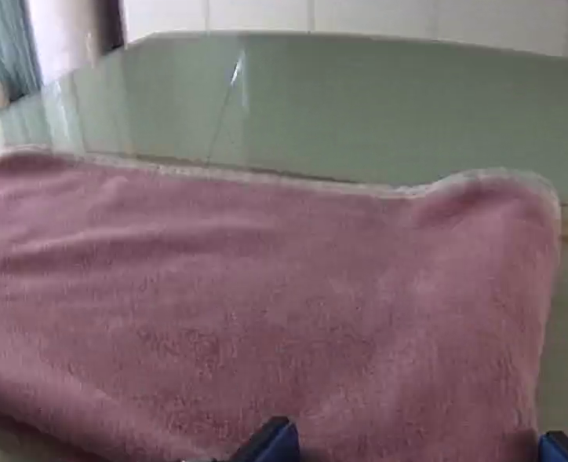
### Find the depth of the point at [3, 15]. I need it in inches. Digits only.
81.0

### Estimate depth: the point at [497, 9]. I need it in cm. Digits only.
142.6

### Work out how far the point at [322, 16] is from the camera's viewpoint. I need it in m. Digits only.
1.680

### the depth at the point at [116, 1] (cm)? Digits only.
201.5

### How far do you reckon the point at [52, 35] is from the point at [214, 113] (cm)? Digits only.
191.2

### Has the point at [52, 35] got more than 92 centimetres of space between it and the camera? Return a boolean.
true

